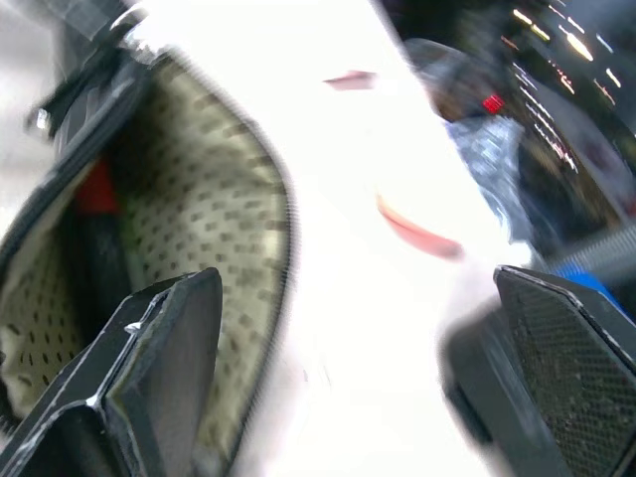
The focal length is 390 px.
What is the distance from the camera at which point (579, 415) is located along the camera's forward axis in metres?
0.069

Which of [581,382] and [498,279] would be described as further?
[498,279]

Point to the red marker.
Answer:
(98, 214)

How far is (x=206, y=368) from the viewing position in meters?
0.084

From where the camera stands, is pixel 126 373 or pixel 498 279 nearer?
pixel 126 373

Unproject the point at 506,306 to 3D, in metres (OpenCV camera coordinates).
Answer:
(0.047, 0.016, 0.095)

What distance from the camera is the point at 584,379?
0.067m

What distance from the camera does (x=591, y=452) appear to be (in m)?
0.067

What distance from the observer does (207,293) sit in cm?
8.8

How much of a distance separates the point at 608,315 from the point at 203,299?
0.251ft

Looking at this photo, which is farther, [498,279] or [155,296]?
[498,279]

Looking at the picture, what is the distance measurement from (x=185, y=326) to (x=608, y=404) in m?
0.072

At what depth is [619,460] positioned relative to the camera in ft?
0.209

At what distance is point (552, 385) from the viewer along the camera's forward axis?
0.253 ft

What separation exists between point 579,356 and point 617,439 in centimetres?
1.3

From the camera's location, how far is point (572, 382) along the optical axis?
0.231 feet

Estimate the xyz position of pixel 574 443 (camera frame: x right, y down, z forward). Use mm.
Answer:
(47, 37, 70)

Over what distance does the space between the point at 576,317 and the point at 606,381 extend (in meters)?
0.011
